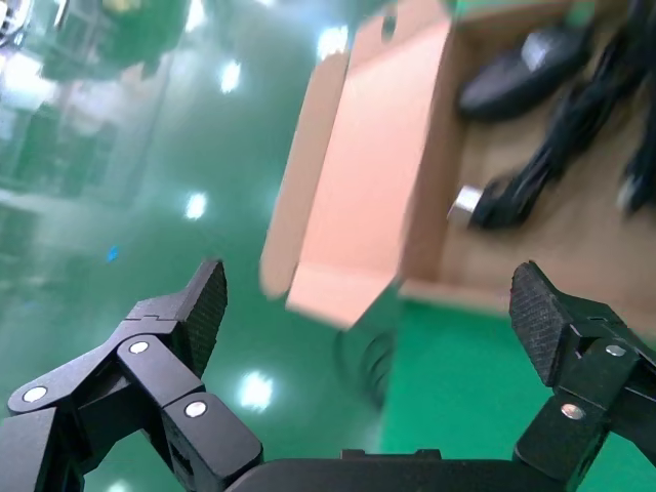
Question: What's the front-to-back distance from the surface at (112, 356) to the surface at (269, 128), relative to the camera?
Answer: About 5.4 feet.

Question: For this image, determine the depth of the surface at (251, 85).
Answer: About 6.2 feet.

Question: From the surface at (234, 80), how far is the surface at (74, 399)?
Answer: About 6.8 feet.

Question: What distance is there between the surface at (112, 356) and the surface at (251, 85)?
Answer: About 6.4 feet.

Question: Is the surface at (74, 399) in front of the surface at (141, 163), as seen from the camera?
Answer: Yes.

